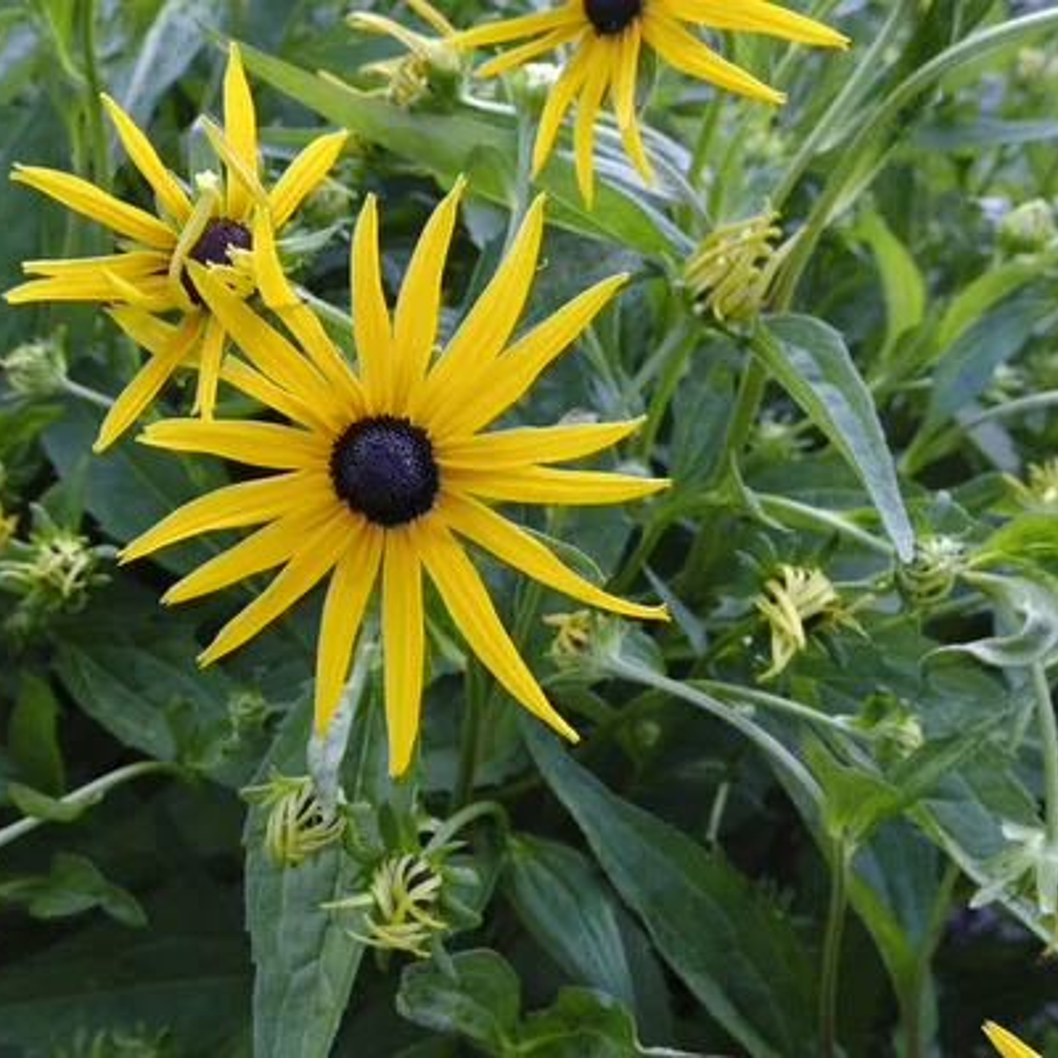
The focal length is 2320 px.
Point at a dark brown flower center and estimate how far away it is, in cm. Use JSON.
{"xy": [384, 469], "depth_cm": 27.7}
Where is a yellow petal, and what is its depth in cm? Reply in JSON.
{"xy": [403, 646], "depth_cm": 28.1}
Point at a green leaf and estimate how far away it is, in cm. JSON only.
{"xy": [464, 152], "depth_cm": 32.1}
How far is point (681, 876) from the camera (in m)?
0.335
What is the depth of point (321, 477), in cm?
28.4
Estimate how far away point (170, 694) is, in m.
0.361
